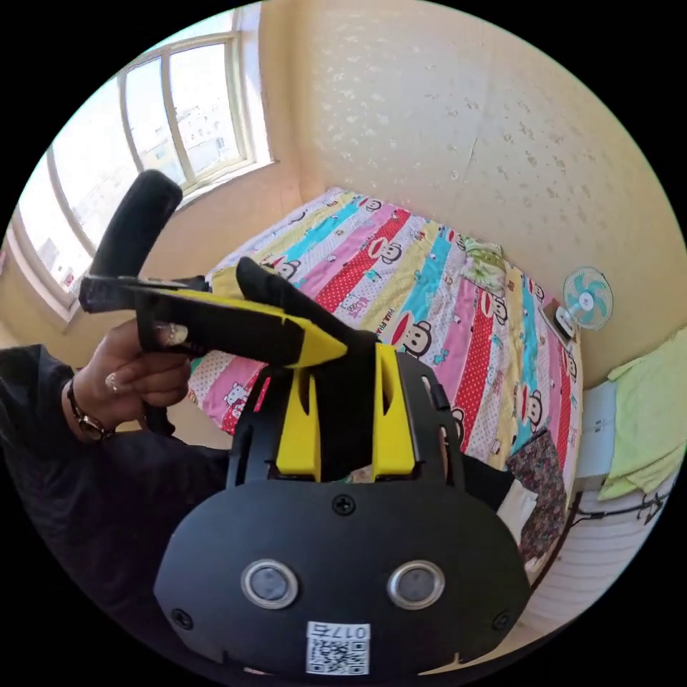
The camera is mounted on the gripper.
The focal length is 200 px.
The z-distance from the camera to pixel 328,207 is 1113 mm.
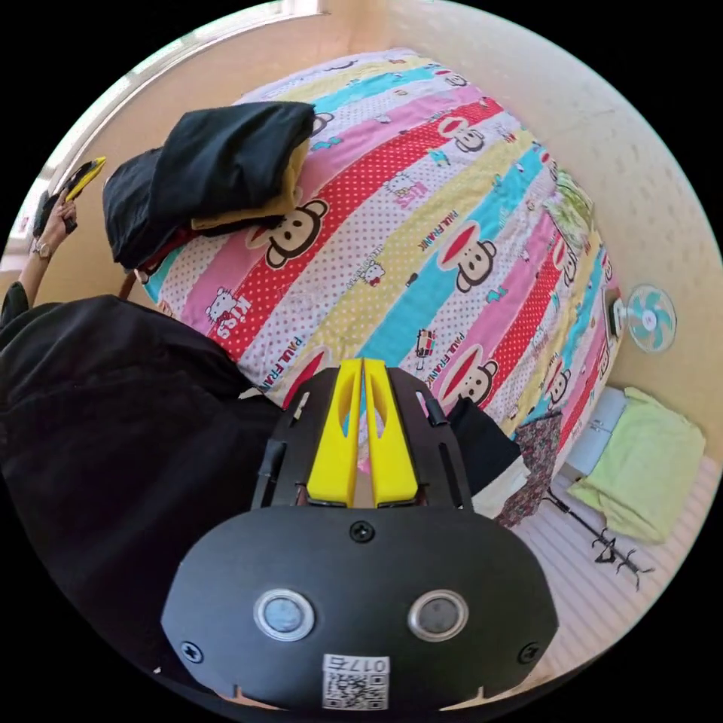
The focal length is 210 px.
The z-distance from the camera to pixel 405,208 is 436 mm.
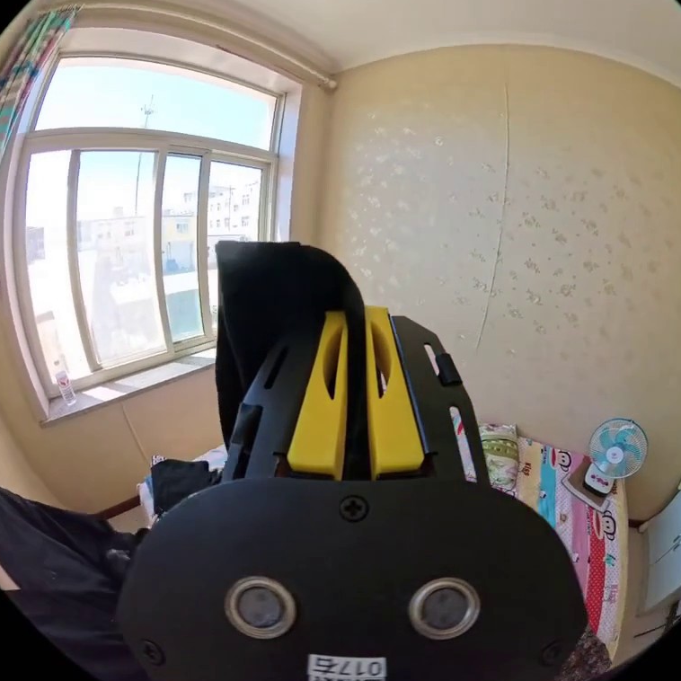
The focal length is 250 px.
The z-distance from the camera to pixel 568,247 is 946 mm.
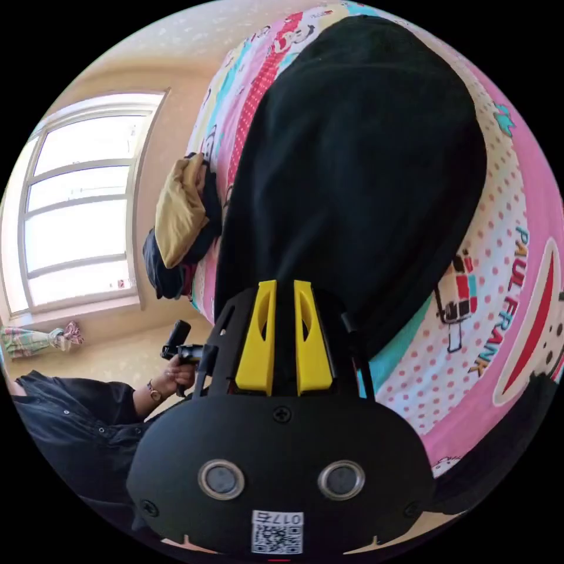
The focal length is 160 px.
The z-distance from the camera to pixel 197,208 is 323 mm.
